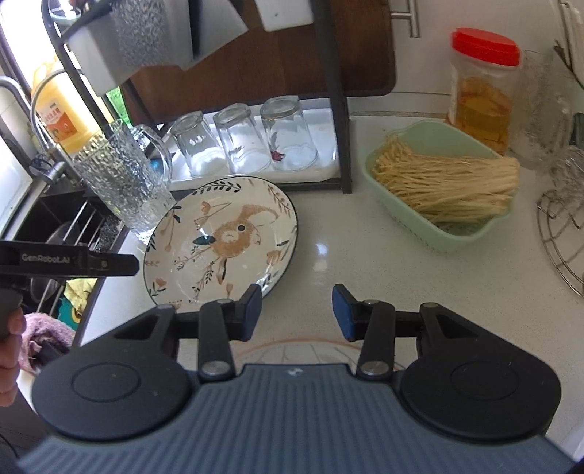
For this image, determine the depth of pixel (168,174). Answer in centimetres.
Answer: 34.8 cm
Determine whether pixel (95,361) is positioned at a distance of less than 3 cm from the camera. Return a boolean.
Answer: false
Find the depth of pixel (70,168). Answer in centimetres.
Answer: 49.0 cm
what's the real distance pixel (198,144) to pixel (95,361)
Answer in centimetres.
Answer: 37.8 cm
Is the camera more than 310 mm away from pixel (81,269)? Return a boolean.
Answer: false
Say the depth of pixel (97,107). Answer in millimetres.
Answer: 247 mm
